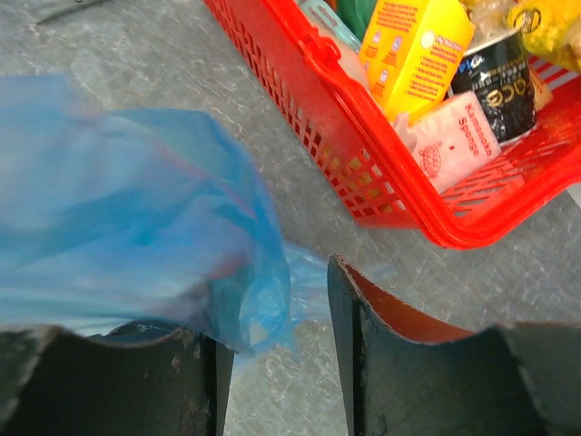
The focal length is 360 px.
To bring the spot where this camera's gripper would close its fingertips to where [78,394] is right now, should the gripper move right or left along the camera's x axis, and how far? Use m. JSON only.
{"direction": "left", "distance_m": 0.020}

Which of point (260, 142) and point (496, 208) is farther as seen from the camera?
point (260, 142)

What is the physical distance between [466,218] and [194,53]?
0.398 meters

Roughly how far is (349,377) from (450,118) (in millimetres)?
304

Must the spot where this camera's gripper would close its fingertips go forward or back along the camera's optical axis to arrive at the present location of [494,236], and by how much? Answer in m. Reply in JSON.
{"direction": "forward", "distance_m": 0.049}

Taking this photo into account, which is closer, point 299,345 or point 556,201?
point 299,345

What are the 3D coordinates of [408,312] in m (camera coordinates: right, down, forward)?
(0.029, 0.023, 0.085)

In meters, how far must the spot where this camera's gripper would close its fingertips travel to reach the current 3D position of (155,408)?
0.095

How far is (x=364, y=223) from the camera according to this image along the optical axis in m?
0.400

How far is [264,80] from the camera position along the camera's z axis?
431 mm

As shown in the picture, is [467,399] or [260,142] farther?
[260,142]

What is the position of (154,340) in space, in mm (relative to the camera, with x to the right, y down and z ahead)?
(-25, 22, 66)

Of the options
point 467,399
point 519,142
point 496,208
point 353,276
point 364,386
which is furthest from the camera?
point 519,142

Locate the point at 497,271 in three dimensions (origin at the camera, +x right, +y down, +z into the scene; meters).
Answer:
(0.263, 0.065, 0.446)

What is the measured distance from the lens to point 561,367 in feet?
0.103

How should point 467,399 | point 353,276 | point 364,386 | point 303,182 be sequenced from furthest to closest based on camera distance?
point 303,182 → point 353,276 → point 364,386 → point 467,399

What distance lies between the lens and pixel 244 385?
405mm

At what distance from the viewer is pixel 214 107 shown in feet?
1.480

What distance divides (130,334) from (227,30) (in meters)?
0.447

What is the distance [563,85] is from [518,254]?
203 millimetres

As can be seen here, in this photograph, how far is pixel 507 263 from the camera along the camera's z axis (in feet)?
1.470

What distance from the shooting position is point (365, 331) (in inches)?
3.07

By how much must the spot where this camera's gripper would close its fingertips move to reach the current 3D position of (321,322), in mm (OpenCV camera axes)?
(41, 105, 271)

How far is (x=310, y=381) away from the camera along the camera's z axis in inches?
16.14

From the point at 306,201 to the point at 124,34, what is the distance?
0.320m

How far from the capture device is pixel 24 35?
44.7cm

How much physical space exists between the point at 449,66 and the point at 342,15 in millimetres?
141
